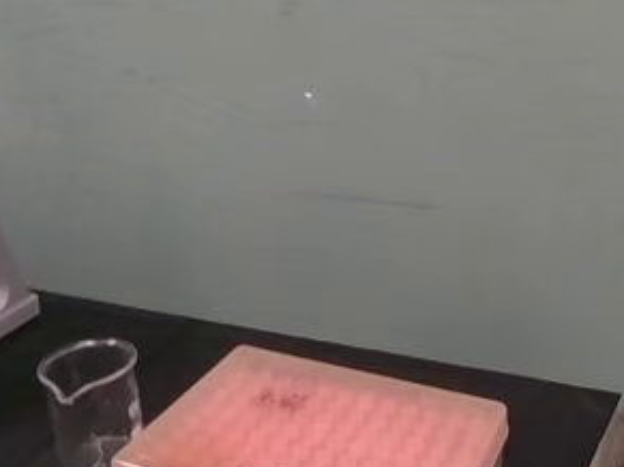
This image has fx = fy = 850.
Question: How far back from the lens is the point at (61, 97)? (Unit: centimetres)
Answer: Around 81.3 cm.

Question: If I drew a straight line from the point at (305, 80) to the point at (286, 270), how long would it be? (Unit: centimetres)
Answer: approx 18.2 cm

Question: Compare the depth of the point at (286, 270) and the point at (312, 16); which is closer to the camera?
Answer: Going with the point at (312, 16).

